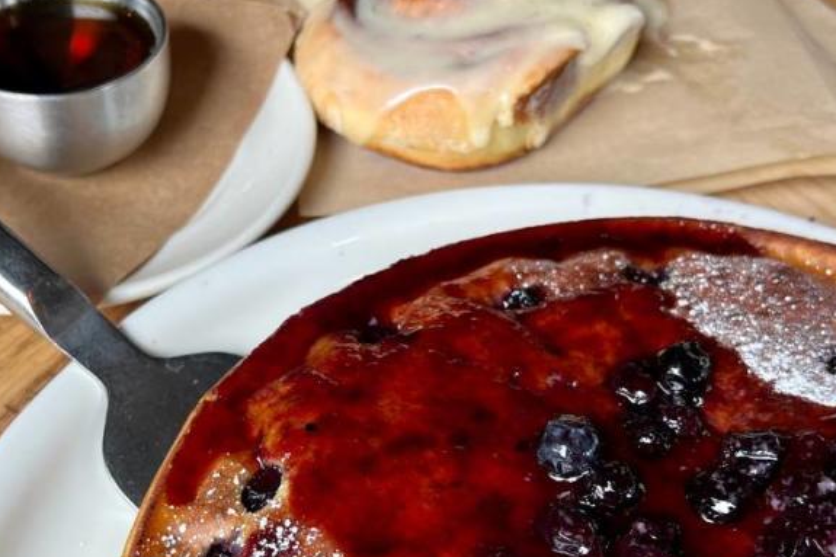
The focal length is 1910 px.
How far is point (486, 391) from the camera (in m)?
0.433
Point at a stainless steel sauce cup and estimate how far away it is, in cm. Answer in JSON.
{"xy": [60, 114], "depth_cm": 54.1}
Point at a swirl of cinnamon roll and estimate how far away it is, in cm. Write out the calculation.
Position in the image: (464, 41)
Edge pixels: (298, 67), (644, 12)
Apparent size = √((644 - 298)² + (67 - 12)²) = 350 px
Actual size ≈ 10.8 cm
Distance = focal length · actual size / apparent size = 1910 · 10.8 / 350 = 58.9 cm
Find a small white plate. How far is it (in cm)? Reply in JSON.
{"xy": [183, 250], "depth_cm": 54.8}
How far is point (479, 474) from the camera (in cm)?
41.9
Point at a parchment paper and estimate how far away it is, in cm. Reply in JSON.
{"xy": [50, 201], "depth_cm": 55.8}
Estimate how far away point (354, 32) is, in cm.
59.4
